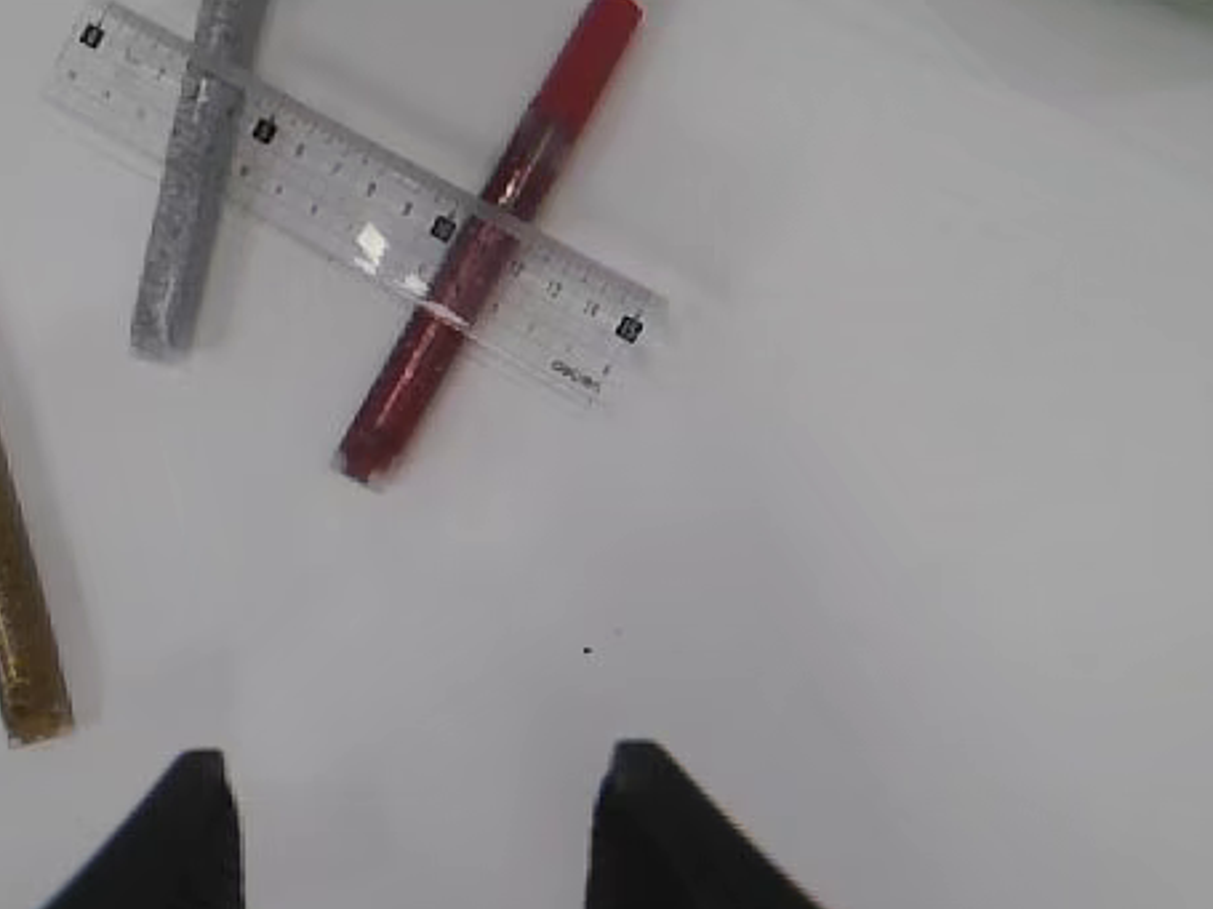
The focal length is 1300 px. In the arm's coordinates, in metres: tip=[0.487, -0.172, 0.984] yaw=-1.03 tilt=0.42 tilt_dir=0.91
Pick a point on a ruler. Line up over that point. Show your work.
Ruler: pixel (563, 321)
Where the gripper would land: (522, 585)
Offset right in the picture ~ 0.010 m
Offset up in the picture ~ 0.063 m
Picture right, in the arm's axes = (cos(yaw), sin(yaw)) = (cos(-1.03), sin(-1.03)) = (0.515, -0.857)
Picture up, in the arm's axes = (-sin(yaw), cos(yaw)) = (0.857, 0.515)
Move = offset right * picture right + offset up * picture up = 0.010 * (0.515, -0.857) + 0.063 * (0.857, 0.515) = (0.059, 0.024) m
Target = tip + move = (0.487, -0.172) + (0.059, 0.024) = (0.546, -0.148) m
Distance to move = sqrt(0.059**2 + 0.024**2) = 0.064 m
Lined up to begin with (within 0.02 m)? 0.064 >= 0.02, so no
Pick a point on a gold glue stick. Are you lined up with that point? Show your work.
Gold glue stick: pixel (14, 619)
Where the gripper would land: (522, 585)
Offset right in the picture ~ -0.125 m
Offset up in the picture ~ -0.008 m
Picture right, in the arm's axes = (cos(yaw), sin(yaw)) = (cos(-1.03), sin(-1.03)) = (0.515, -0.857)
Picture up, in the arm's axes = (-sin(yaw), cos(yaw)) = (0.857, 0.515)
Move = offset right * picture right + offset up * picture up = -0.125 * (0.515, -0.857) + (-0.008) * (0.857, 0.515) = (-0.071, 0.103) m
Target = tip + move = (0.487, -0.172) + (-0.071, 0.103) = (0.416, -0.069) m
Distance to move = sqrt((-0.071)**2 + 0.103**2) = 0.125 m
Lined up (within 0.02 m)? 0.125 >= 0.02, so no
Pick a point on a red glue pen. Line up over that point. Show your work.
Red glue pen: pixel (534, 158)
Where the gripper would land: (522, 585)
Offset right in the picture ~ 0.003 m
Offset up in the picture ~ 0.102 m
Picture right, in the arm's axes = (cos(yaw), sin(yaw)) = (cos(-1.03), sin(-1.03)) = (0.515, -0.857)
Picture up, in the arm's axes = (-sin(yaw), cos(yaw)) = (0.857, 0.515)
Move = offset right * picture right + offset up * picture up = 0.003 * (0.515, -0.857) + 0.102 * (0.857, 0.515) = (0.089, 0.050) m
Target = tip + move = (0.487, -0.172) + (0.089, 0.050) = (0.576, -0.122) m
Distance to move = sqrt(0.089**2 + 0.050**2) = 0.102 m
Lined up to begin with (within 0.02 m)? 0.102 >= 0.02, so no
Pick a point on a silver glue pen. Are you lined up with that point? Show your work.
Silver glue pen: pixel (233, 6)
Where the gripper would land: (522, 585)
Offset right in the picture ~ -0.070 m
Offset up in the picture ~ 0.141 m
Picture right, in the arm's axes = (cos(yaw), sin(yaw)) = (cos(-1.03), sin(-1.03)) = (0.515, -0.857)
Picture up, in the arm's axes = (-sin(yaw), cos(yaw)) = (0.857, 0.515)
Move = offset right * picture right + offset up * picture up = -0.070 * (0.515, -0.857) + 0.141 * (0.857, 0.515) = (0.085, 0.133) m
Target = tip + move = (0.487, -0.172) + (0.085, 0.133) = (0.572, -0.039) m
Distance to move = sqrt(0.085**2 + 0.133**2) = 0.158 m
Lined up (within 0.02 m)? 0.158 >= 0.02, so no
